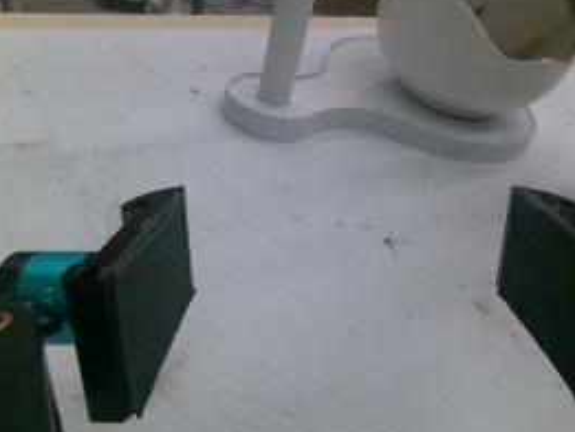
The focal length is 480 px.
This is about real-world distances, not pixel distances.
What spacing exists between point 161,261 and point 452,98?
27.2 cm

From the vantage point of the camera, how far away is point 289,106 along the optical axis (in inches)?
11.37

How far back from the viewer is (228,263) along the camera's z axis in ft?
0.66

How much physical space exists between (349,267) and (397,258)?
27mm

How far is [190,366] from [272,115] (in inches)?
6.22

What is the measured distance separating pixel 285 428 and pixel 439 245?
13.0 cm

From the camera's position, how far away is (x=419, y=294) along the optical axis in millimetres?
212

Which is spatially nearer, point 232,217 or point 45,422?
point 45,422

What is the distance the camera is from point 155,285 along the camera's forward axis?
81mm

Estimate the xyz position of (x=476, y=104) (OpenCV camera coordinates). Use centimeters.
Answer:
(12.4, -7.3, 30.7)

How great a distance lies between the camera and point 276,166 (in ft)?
0.86

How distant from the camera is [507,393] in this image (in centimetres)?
18.1

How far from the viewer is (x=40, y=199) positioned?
204mm

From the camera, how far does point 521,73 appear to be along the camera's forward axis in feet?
0.92

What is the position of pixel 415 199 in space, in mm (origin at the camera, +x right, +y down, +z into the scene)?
(72, -9, 268)

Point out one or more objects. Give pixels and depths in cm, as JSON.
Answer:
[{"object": "post", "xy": [289, 23], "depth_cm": 25.8}, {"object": "bowl", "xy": [476, 42], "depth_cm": 27.1}]

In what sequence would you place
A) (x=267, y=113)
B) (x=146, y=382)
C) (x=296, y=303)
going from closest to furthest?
(x=146, y=382), (x=296, y=303), (x=267, y=113)

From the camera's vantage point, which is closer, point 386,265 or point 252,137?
point 386,265
